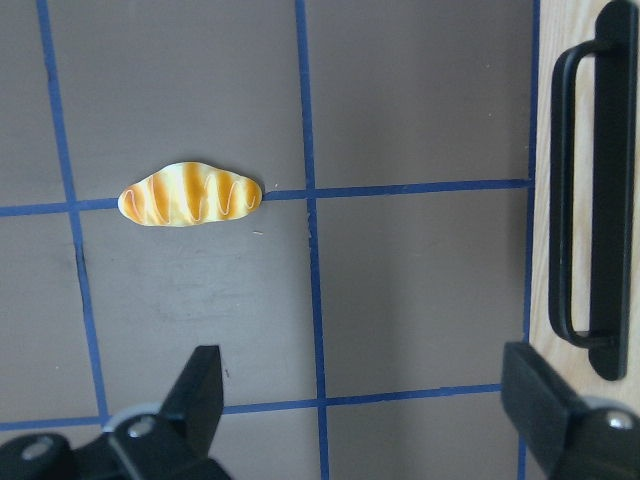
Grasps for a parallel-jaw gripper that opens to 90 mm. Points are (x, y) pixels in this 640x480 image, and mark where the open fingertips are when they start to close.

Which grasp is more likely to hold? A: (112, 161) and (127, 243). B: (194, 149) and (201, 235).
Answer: B

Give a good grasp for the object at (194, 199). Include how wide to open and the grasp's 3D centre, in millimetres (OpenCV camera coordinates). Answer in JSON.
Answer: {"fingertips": [[184, 151], [200, 232]], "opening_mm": 83, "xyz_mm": [-136, -46, 470]}

